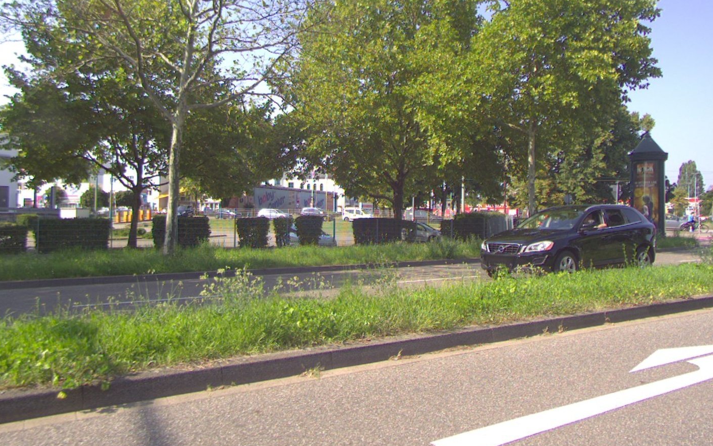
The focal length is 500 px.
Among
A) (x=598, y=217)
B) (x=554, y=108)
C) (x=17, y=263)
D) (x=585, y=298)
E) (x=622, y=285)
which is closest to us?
(x=585, y=298)

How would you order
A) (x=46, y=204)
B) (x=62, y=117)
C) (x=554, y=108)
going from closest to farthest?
(x=62, y=117) → (x=554, y=108) → (x=46, y=204)

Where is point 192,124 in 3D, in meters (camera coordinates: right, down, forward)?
(-8.39, -4.85, 24.75)

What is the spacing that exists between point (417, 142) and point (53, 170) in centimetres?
1740

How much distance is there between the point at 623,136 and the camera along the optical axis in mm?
76914

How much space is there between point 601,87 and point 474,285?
15.1 metres

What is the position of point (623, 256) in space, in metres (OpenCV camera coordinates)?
(4.37, 0.51, 8.63)

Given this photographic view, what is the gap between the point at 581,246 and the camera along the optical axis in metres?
10.8

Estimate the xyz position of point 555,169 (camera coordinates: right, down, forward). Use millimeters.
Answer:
(30025, -7836, 78044)

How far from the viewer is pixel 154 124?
62.5 ft

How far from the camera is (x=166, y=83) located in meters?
20.9

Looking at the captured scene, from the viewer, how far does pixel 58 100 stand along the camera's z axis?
17128 mm

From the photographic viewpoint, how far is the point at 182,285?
9.51 metres

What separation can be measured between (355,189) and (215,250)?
10.6m

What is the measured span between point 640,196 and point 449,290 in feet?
75.9

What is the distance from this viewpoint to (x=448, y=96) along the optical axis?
20110 mm

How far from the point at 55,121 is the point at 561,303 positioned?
69.7 ft

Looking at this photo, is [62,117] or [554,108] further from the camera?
[554,108]

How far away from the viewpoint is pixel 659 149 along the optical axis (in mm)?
25569

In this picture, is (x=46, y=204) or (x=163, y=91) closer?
(x=163, y=91)

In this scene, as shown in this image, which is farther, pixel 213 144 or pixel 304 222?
pixel 304 222

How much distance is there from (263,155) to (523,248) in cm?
1792

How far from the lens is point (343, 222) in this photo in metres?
49.5
